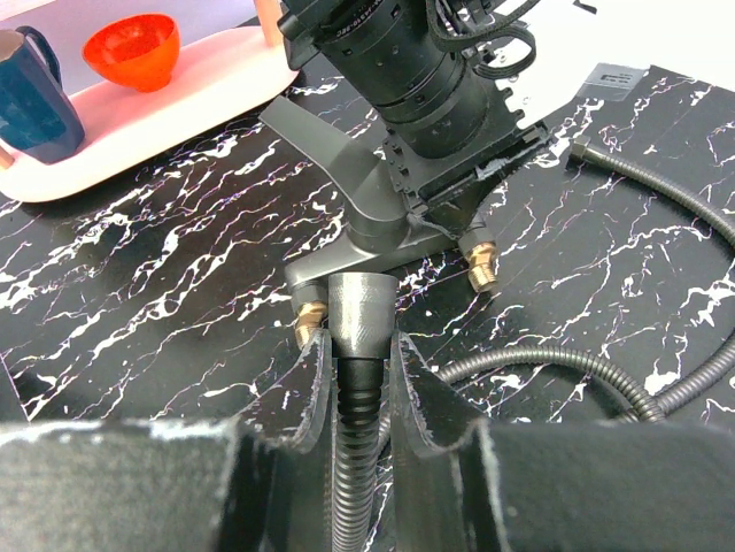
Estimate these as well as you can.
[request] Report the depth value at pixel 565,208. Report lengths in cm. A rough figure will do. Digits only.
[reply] 41
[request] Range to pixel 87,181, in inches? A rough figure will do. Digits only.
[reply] 19
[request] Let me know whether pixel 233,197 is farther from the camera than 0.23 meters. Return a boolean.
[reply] True
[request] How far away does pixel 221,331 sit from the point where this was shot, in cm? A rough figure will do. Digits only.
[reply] 38
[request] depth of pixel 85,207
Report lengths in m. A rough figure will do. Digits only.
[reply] 0.50
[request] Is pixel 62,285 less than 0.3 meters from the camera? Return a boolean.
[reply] False
